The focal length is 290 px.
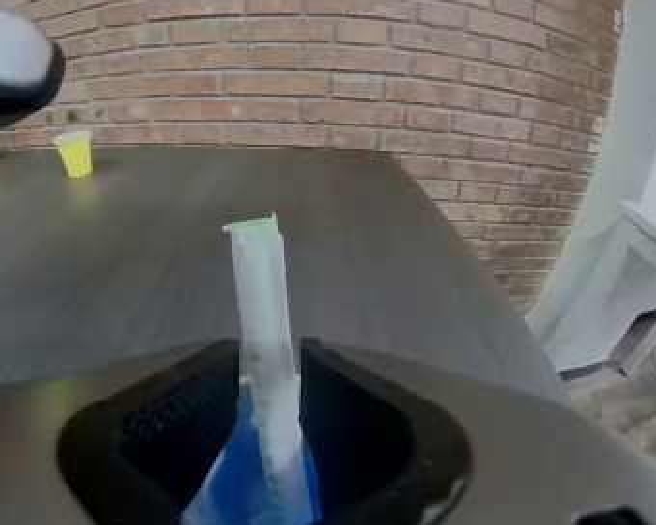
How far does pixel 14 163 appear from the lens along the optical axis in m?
0.440

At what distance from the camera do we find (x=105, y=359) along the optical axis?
0.612 ft

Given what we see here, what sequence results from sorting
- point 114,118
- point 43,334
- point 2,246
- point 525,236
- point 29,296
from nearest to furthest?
point 43,334
point 29,296
point 2,246
point 114,118
point 525,236

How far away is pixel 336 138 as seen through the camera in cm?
63.1

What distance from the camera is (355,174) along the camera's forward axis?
533 mm

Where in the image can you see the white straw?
(263, 340)

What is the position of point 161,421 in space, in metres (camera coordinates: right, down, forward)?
(-0.042, 0.045, 0.068)

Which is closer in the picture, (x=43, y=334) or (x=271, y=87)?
(x=43, y=334)

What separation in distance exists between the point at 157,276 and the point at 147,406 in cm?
24.0

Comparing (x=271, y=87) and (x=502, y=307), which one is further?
(x=271, y=87)

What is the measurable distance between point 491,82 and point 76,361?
2.830ft

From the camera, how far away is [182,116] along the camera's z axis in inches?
21.92

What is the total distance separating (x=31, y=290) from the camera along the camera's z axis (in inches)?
8.29

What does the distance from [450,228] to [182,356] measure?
1.286 feet

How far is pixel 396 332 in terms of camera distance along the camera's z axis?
0.257 meters

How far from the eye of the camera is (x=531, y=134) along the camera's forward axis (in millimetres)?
669

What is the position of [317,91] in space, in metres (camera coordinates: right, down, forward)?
(-0.011, -0.363, 0.562)

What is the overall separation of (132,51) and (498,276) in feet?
4.045
